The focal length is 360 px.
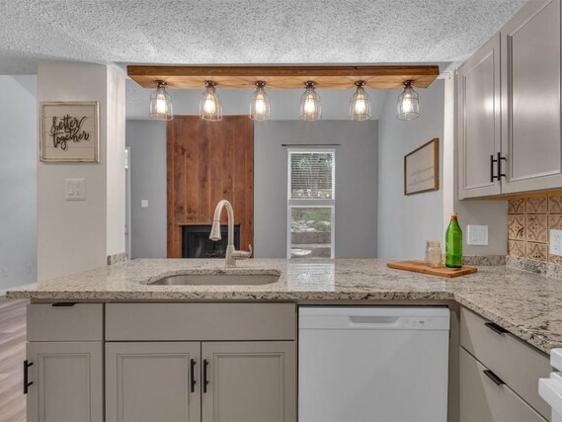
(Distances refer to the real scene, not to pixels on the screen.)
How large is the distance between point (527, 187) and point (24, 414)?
2.87 meters

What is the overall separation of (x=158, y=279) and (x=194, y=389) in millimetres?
599

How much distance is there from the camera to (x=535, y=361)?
90 centimetres

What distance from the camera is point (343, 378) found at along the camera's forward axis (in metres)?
1.37

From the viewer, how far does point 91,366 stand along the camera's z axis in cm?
142

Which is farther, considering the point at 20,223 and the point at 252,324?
the point at 20,223

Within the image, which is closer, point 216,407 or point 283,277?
point 216,407

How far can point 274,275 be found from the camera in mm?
1904

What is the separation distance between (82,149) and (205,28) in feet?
3.42

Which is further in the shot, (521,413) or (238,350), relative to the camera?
(238,350)

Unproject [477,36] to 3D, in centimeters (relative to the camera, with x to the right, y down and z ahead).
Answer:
(100, -89, 177)

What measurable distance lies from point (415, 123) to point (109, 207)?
9.41 ft

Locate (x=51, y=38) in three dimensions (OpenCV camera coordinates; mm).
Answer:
(-1182, -893, 1876)

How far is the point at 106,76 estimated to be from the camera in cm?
215

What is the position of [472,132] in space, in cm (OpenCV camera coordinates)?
(96, -39, 175)

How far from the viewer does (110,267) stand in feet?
6.68

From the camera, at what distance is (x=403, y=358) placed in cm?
137

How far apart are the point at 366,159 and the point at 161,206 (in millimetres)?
3043

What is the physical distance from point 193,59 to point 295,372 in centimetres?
175

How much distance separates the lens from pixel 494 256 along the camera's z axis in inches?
78.3

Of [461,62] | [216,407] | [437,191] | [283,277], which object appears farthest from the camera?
[437,191]

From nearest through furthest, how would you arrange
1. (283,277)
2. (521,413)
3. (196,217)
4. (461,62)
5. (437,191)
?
(521,413), (283,277), (461,62), (437,191), (196,217)

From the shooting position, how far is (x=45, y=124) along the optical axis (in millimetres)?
2144
